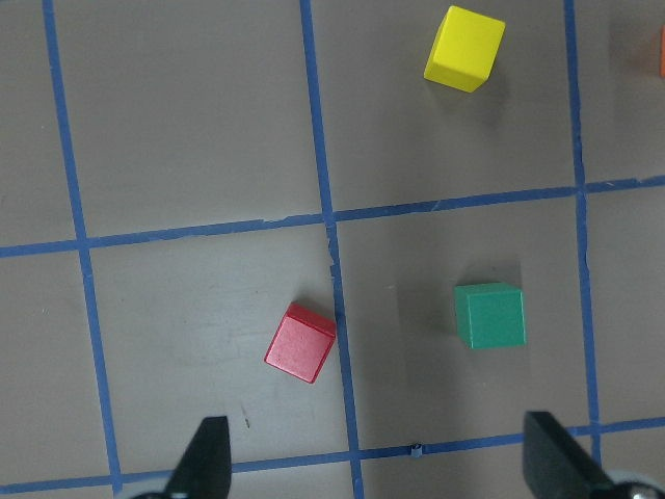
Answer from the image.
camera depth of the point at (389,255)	0.466 m.
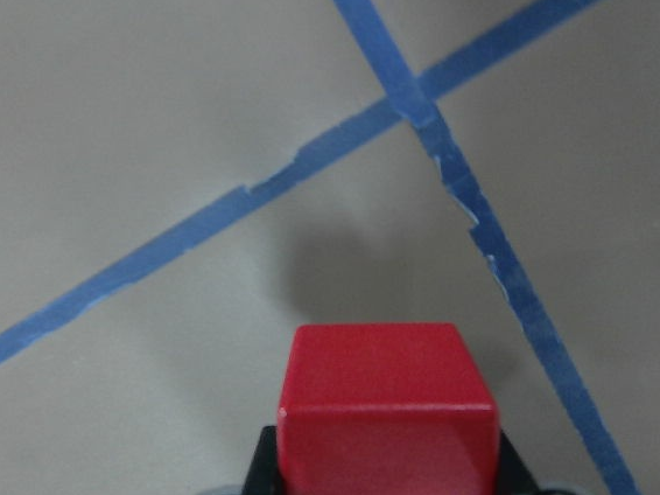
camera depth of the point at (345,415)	0.123 m.
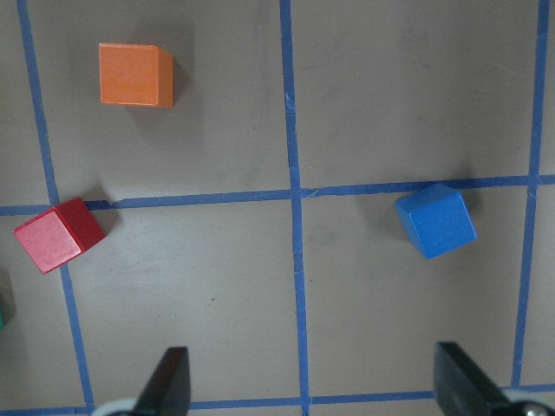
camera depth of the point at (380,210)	0.409 m.
